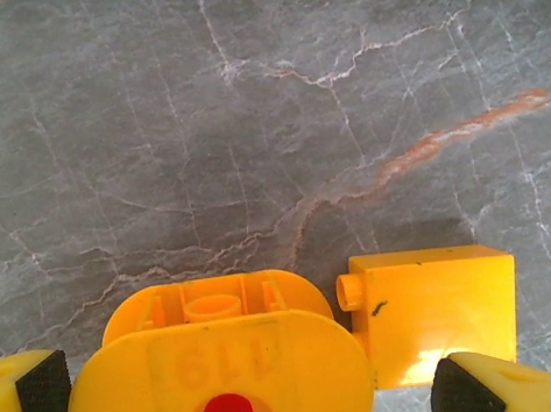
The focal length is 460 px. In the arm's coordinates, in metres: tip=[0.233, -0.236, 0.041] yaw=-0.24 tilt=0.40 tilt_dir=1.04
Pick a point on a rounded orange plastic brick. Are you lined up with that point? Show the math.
Rounded orange plastic brick: at (223, 384)
Where the gripper would land: (251, 374)
Gap right in the image ≈ -0.006 m
Gap up in the image ≈ 0.001 m
Image right, in the arm's axes = (cos(yaw), sin(yaw)) = (cos(-0.24), sin(-0.24)) = (0.971, -0.238)
Image up, in the arm's axes = (-sin(yaw), cos(yaw)) = (0.238, 0.971)
Move = gap right × image right + gap up × image up = -0.006 × (0.971, -0.238) + 0.001 × (0.238, 0.971) = (-0.006, 0.002) m
Goal = tip + move = (0.233, -0.236) + (-0.006, 0.002) = (0.227, -0.234) m
Distance to move = √((-0.006)² + 0.002²) = 0.006 m
Lined up (within 0.02 m)? 0.006 < 0.02, so yes
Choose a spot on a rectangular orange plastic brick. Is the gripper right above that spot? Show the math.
Rectangular orange plastic brick: at (438, 314)
Where the gripper would land: (251, 374)
Gap right in the image ≈ 0.048 m
Gap up in the image ≈ 0.006 m
Image right, in the arm's axes = (cos(yaw), sin(yaw)) = (cos(-0.24), sin(-0.24)) = (0.971, -0.238)
Image up, in the arm's axes = (-sin(yaw), cos(yaw)) = (0.238, 0.971)
Move = gap right × image right + gap up × image up = 0.048 × (0.971, -0.238) + 0.006 × (0.238, 0.971) = (0.048, -0.006) m
Goal = tip + move = (0.233, -0.236) + (0.048, -0.006) = (0.281, -0.242) m
Distance to move = √(0.048² + (-0.006)²) = 0.048 m
Lined up (within 0.02 m)? 0.048 ≥ 0.02, so no
